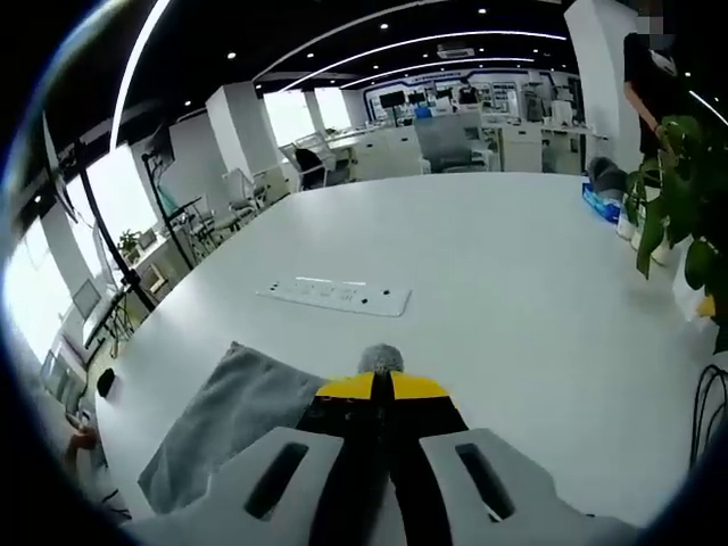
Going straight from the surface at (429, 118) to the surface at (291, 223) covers 1.80 m.
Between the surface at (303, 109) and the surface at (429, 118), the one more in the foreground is the surface at (429, 118).
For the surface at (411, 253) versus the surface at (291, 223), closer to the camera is the surface at (411, 253).
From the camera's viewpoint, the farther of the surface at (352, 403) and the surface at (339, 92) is the surface at (339, 92).
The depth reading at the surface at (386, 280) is 0.37 m.
